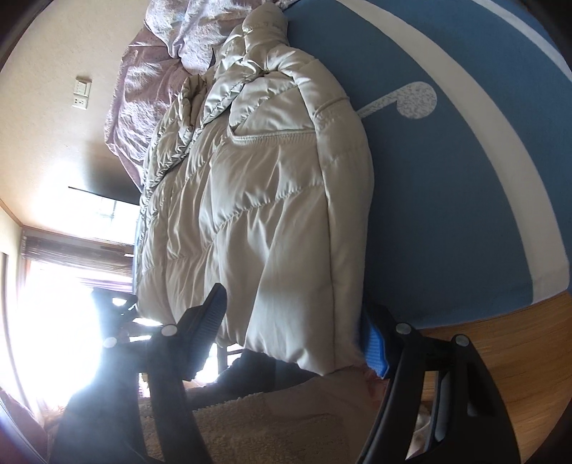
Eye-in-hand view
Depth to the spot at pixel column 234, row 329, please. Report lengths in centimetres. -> Approximately 13.6 centimetres.
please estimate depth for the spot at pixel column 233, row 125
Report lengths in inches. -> Approximately 7.8 inches.
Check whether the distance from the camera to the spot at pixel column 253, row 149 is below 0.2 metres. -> Yes.
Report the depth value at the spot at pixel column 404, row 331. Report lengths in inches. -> Approximately 2.8 inches.
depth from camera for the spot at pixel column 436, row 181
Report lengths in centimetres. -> Approximately 9.5 centimetres.
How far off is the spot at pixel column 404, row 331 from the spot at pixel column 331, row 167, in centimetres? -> Approximately 8.1 centimetres.
